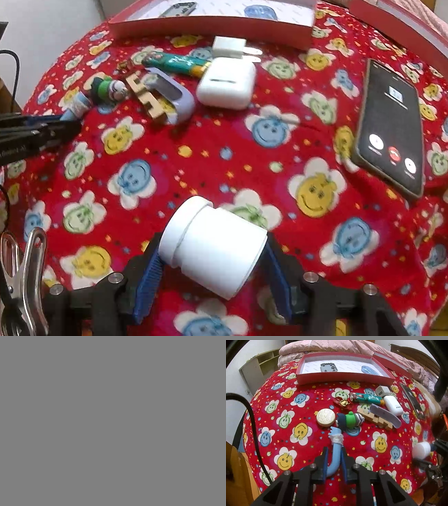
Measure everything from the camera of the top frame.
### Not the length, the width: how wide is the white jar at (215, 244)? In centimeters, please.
4.4 centimetres

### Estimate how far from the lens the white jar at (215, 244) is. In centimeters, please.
9.1 centimetres

